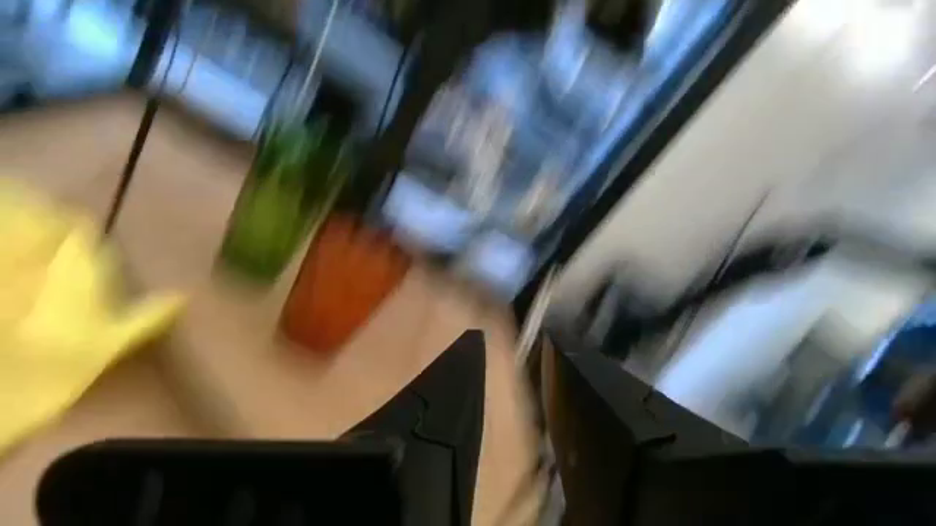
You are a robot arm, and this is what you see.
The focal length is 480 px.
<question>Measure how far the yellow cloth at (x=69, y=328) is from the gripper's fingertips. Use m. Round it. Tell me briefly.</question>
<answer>The yellow cloth lies roughly 0.35 m from the fingertips.</answer>
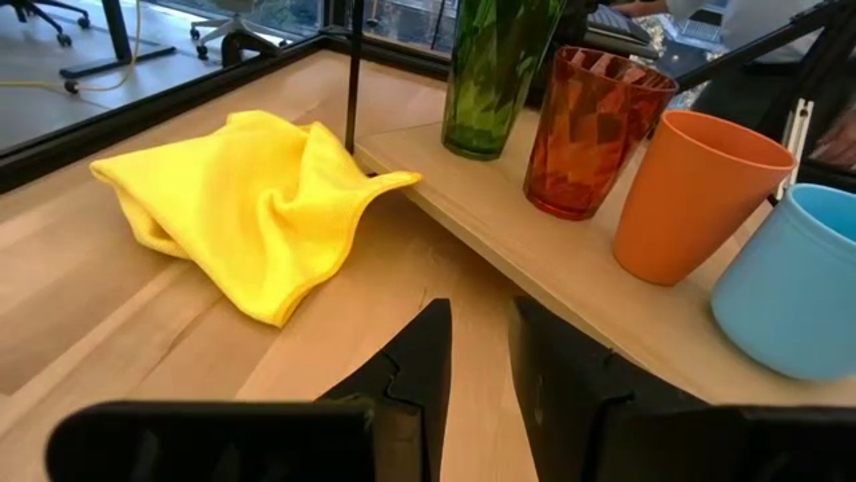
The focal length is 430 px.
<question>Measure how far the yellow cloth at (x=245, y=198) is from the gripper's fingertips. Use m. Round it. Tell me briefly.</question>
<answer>The yellow cloth lies roughly 0.24 m from the fingertips.</answer>
